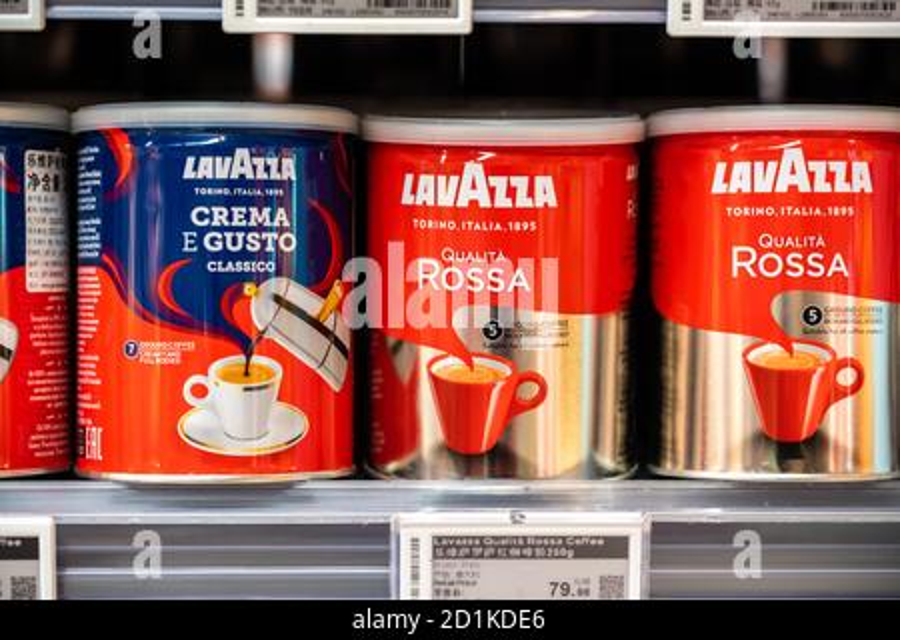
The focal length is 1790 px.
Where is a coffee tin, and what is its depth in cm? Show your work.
Pixel: (215, 293)
Edges: (215, 105), (215, 481)
Span in the image = 481 − 105 = 376 px
Physical span ≈ 13.2 cm
Distance = focal length × physical span ÷ span in the image = 1790 × 13.2 ÷ 376 = 62.8 cm
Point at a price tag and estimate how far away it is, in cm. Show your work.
Pixel: (519, 557)
Edges: (395, 557), (643, 557)
Span in the image = 643 − 395 = 248 px
Physical span ≈ 8.8 cm
Distance = focal length × physical span ÷ span in the image = 1790 × 8.8 ÷ 248 = 63.5 cm
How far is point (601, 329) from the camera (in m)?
0.641
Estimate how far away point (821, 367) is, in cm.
62.8
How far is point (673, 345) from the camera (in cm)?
65.0
